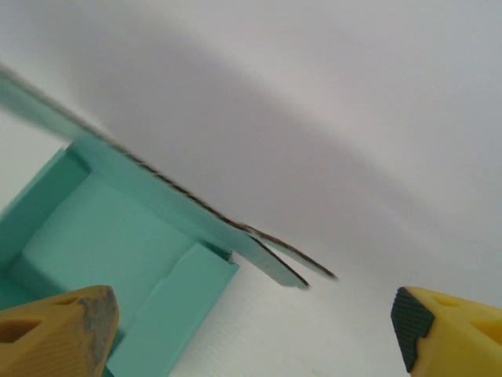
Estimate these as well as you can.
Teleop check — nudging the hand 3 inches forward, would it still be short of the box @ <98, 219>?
yes
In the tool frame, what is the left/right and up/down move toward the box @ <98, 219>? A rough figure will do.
It's 0.13 metres left and 0.06 metres down.
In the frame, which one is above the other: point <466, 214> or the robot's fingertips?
Point <466, 214> appears above the robot's fingertips in the frame.
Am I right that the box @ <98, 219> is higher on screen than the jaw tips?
Yes.
